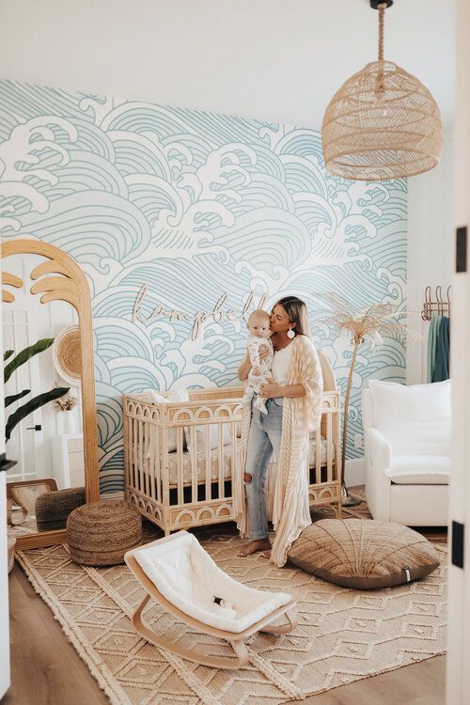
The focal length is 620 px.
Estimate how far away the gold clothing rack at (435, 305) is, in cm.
506.6
